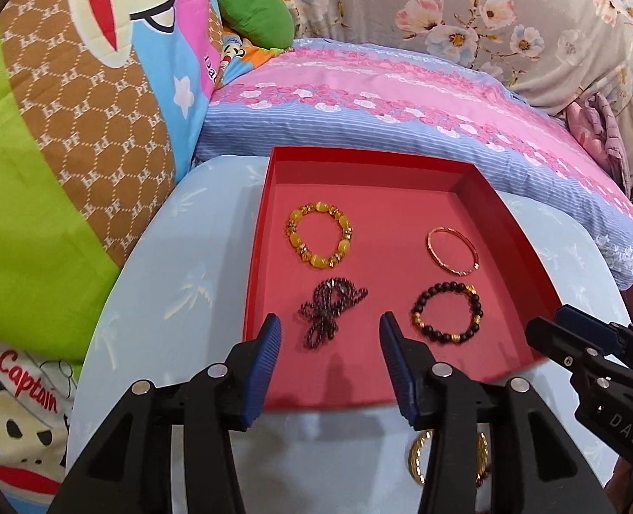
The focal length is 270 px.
1. Estimate the camera's range to the pink-and-blue pillow at column 395, row 108.
A) 7.7cm B) 13.3cm C) 40.0cm D) 23.1cm
C
2. How far is the red tray at column 258, row 244 from me, looking through this camera?
A) 9.8cm B) 19.0cm
B
3. Estimate how far from the lens point column 380, row 397 is.
A) 57.5cm B) 24.8cm C) 16.3cm D) 37.7cm
C
